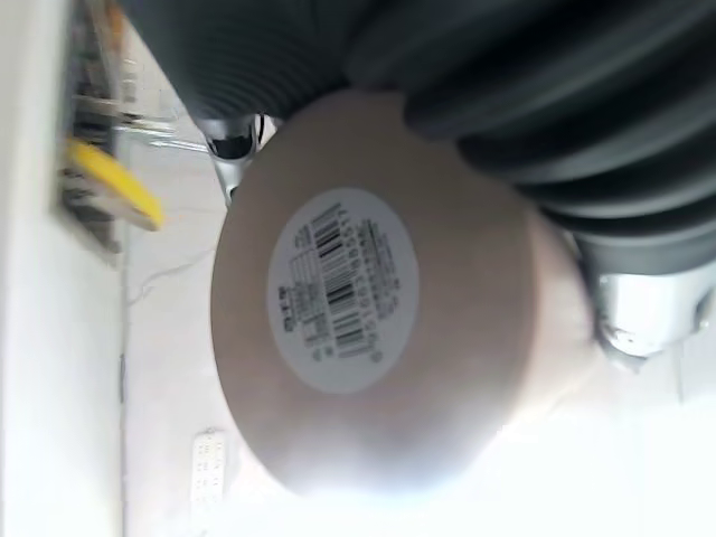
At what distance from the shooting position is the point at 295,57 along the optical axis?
0.232ft

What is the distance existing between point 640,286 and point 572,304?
1.4 centimetres

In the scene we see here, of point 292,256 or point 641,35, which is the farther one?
point 292,256

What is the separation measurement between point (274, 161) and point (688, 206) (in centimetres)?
8.2

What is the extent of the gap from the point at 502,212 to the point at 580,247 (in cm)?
2.2

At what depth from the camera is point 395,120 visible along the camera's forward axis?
69 mm

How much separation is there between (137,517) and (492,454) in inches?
38.02

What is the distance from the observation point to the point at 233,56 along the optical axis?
71 mm

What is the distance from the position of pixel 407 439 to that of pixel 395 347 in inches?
0.70

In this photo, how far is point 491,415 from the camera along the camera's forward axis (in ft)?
0.19

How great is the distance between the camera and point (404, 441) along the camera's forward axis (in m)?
0.07

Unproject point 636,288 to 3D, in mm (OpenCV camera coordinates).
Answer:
(54, 0, 70)

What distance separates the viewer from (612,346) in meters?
0.09

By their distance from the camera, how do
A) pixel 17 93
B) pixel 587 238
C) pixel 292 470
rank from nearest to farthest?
pixel 587 238, pixel 292 470, pixel 17 93

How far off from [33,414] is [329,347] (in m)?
0.42

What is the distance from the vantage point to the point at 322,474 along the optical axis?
0.08 m

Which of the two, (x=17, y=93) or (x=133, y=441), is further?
(x=133, y=441)

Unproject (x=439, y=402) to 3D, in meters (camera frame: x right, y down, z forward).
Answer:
(0.014, 0.021, 0.064)

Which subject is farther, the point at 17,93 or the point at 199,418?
the point at 199,418

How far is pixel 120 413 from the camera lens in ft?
2.43

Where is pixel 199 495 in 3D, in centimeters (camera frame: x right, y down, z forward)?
(-37.1, 46.1, 78.3)

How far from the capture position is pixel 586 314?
77mm

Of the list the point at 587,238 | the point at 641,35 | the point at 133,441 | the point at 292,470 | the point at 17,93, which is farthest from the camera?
the point at 133,441
